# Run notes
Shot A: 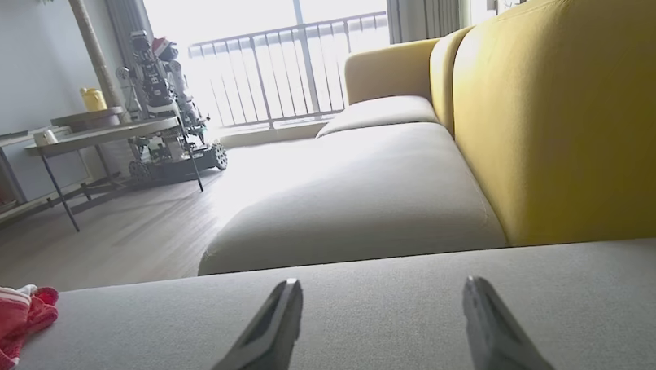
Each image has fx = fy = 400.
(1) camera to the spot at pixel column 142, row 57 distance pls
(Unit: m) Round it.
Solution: 2.8
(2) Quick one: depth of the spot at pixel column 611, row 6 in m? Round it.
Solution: 0.5
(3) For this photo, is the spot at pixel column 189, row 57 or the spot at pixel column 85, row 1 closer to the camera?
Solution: spot at pixel column 85, row 1
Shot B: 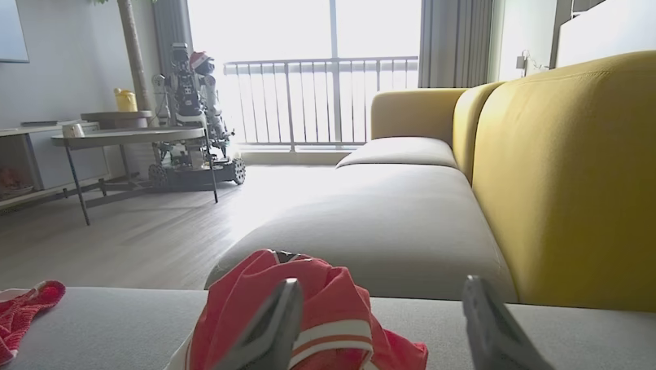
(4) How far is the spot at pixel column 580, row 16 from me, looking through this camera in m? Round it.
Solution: 1.3
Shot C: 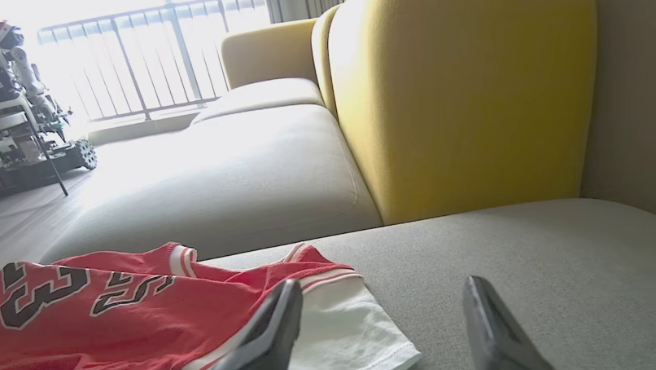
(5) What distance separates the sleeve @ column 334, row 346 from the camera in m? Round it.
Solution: 0.3
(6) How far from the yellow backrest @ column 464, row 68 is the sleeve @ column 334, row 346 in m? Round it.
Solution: 0.4
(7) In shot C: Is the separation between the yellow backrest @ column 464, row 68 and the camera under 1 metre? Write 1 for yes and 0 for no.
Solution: 1
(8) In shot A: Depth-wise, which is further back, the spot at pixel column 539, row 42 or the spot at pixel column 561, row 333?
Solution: spot at pixel column 539, row 42
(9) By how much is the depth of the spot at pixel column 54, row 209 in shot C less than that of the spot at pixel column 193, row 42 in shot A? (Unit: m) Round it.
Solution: 1.7
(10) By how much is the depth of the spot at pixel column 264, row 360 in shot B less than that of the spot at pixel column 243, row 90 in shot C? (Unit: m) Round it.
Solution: 2.3
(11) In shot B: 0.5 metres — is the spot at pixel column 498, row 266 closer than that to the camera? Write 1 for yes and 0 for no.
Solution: 0
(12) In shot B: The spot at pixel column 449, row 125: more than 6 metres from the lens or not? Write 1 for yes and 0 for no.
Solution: 0
